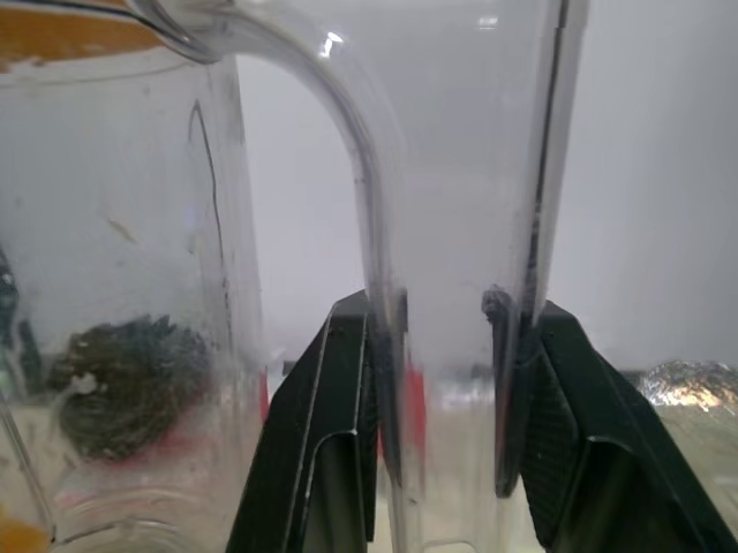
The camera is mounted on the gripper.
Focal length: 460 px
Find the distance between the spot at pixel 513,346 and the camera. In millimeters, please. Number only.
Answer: 77
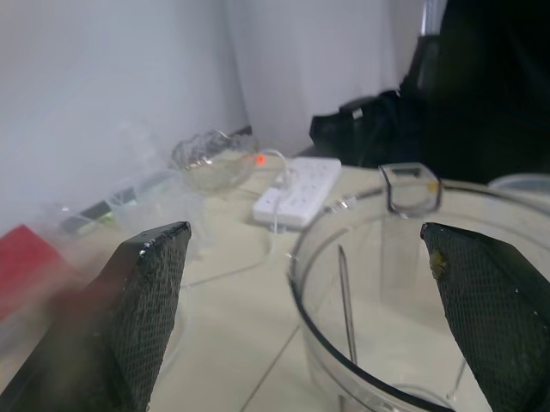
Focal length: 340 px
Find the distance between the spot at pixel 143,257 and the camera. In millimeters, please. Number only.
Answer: 69
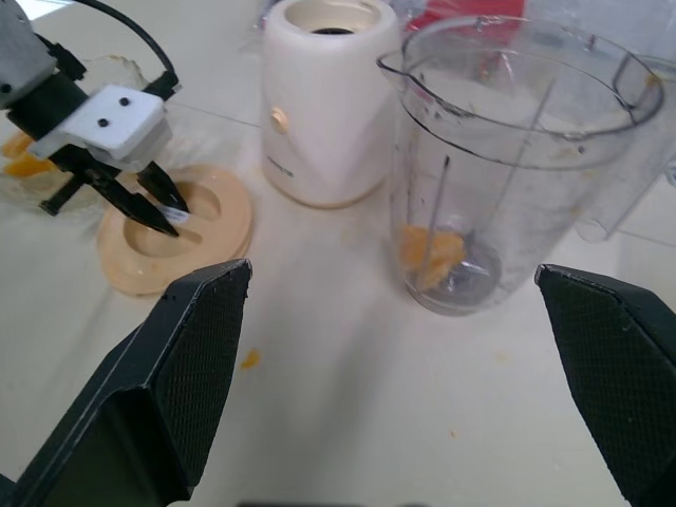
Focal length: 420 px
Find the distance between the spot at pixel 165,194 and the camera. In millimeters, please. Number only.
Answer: 359
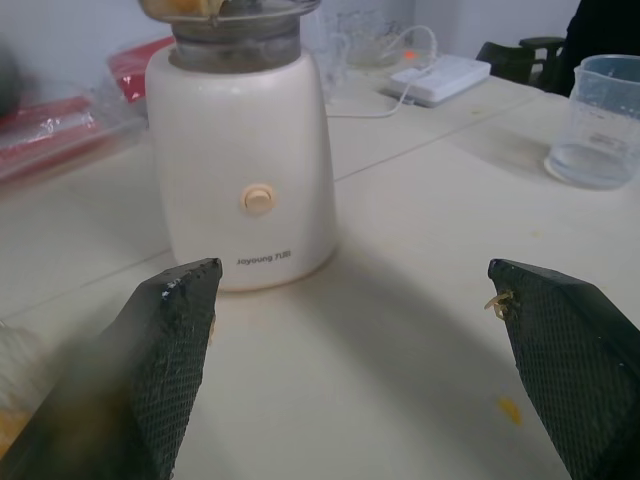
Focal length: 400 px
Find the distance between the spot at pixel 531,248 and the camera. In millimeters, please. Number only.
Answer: 330
